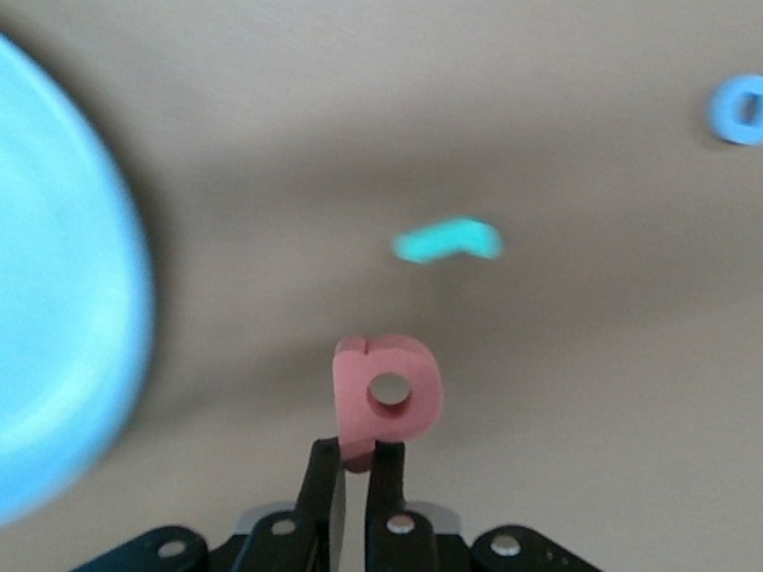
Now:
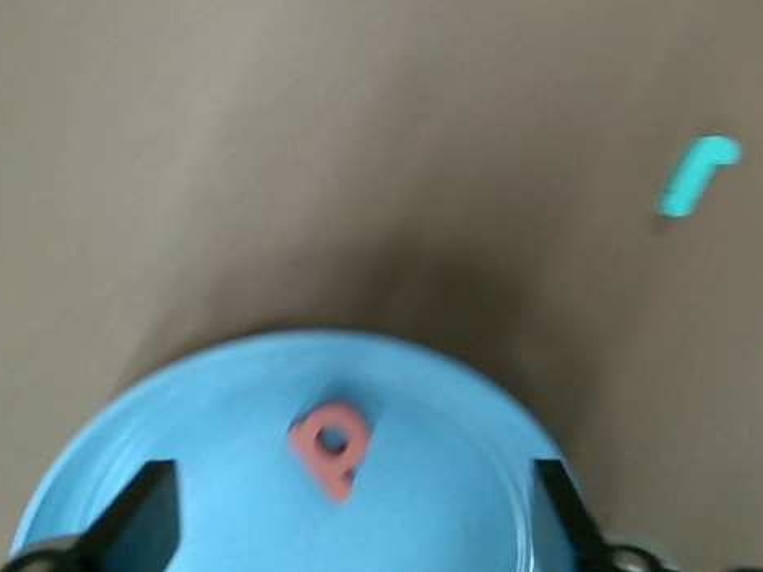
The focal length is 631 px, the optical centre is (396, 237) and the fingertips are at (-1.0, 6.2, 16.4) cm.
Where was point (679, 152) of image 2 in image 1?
[450, 215]
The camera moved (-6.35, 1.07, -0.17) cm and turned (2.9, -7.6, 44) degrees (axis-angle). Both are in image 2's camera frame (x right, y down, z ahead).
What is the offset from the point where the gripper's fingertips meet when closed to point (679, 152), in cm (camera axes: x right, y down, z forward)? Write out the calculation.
Same point in image 1: (450, 215)
Lens distortion: small
With the camera's turn undone = (450, 215) rotated by (-2.9, 7.6, -44) degrees = (508, 181)
Shift in x = 508 - 679 = -171 px
Pixels from centre = 508 - 396 = 112 px
Depth = (focal length * move right - pixels from centre * move ahead) / shift = (631 * (-6.35) - 112 * (-0.17)) / (-171) = (-4006.85 - (-19.04)) / (-171) = -3987.81 / (-171) = 23.3 cm
Right of the camera = (x - centre x) * depth / focal length = (679 - 396) * 23.3 / 631 = 10.4 cm
Down from the camera = (y - centre y) * depth / focal length = (152 - 237) * 23.3 / 631 = -3.1 cm
Offset = (right, down, depth) - fingertips = (10.4, -3.1, 23.3) - (-1.0, 6.2, 16.4) = (11.4, -9.3, 6.9) cm
Would closing now pinch that exact spot? no
